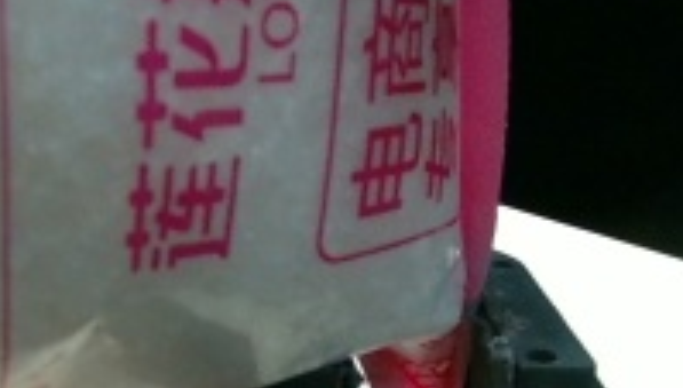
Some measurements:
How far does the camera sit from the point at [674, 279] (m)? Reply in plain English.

About 0.274 m from the camera.

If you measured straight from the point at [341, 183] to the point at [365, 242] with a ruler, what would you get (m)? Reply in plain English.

Looks like 0.007 m.

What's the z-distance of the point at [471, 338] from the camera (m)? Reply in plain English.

Roughly 0.087 m.

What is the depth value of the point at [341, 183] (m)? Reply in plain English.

I'd estimate 0.070 m.

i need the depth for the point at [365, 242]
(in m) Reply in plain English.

Roughly 0.074 m.

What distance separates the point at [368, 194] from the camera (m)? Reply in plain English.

About 0.072 m.

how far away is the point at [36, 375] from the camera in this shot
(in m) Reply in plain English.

I'd say 0.063 m.

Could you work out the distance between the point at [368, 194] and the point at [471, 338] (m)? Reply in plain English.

Best guess: 0.026 m.

